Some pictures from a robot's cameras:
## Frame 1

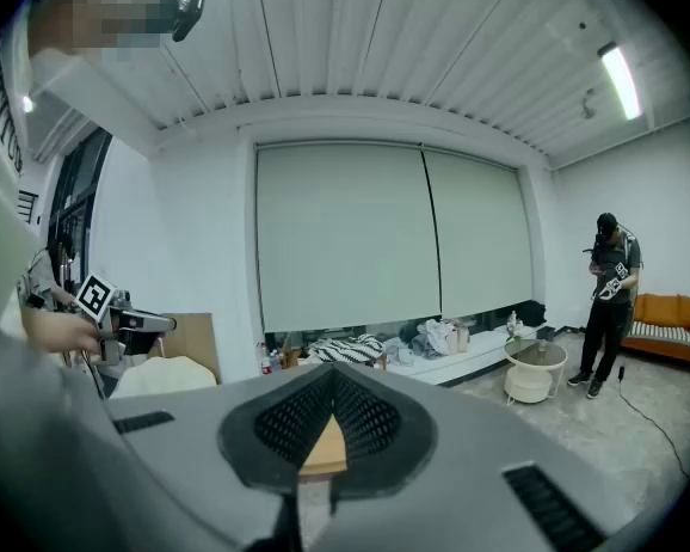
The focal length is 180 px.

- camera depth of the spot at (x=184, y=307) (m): 1.25
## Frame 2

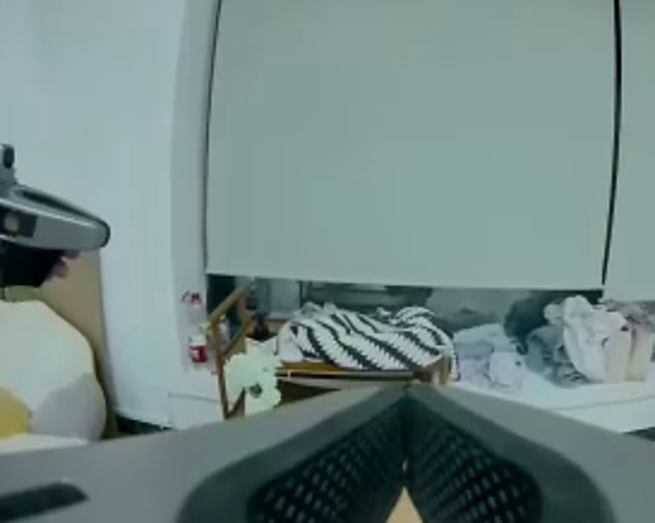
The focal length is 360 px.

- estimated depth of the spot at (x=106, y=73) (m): 1.28
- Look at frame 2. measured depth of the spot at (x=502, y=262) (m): 1.38
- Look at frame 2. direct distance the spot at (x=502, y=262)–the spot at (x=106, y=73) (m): 1.77
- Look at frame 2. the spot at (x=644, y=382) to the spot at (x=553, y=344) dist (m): 0.47
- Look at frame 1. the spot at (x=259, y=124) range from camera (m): 1.30
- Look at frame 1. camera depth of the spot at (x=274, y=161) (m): 1.53
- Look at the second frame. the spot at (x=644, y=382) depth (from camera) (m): 1.20
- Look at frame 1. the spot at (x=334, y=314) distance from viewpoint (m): 1.61
